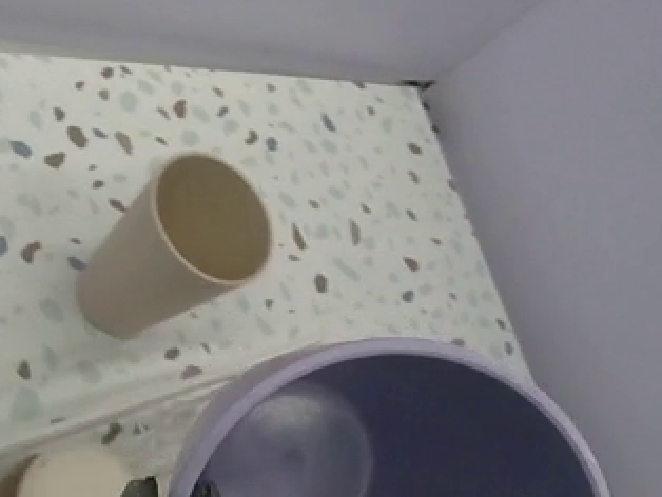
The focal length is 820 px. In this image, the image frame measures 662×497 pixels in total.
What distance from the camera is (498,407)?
0.15 m

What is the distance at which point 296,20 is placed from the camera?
763 millimetres

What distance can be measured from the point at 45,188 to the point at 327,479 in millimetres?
435

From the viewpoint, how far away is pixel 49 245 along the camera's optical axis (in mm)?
552

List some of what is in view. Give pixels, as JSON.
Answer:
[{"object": "beige cup", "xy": [176, 245]}]

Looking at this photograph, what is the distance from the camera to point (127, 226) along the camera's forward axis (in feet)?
1.59

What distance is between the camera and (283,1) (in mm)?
725

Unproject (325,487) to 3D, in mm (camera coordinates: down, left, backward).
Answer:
(58, 1, -196)

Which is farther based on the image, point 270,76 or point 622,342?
point 622,342

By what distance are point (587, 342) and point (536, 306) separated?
0.222ft

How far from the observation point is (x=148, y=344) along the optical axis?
0.57 meters

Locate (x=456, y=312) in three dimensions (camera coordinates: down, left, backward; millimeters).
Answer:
(65, -122, -836)

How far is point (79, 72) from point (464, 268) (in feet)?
1.44

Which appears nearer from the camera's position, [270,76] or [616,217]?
[270,76]

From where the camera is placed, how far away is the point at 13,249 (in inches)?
20.96

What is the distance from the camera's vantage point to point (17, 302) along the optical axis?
1.695 feet

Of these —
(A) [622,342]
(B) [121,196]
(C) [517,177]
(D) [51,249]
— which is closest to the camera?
(D) [51,249]

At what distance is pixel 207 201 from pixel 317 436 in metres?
0.35
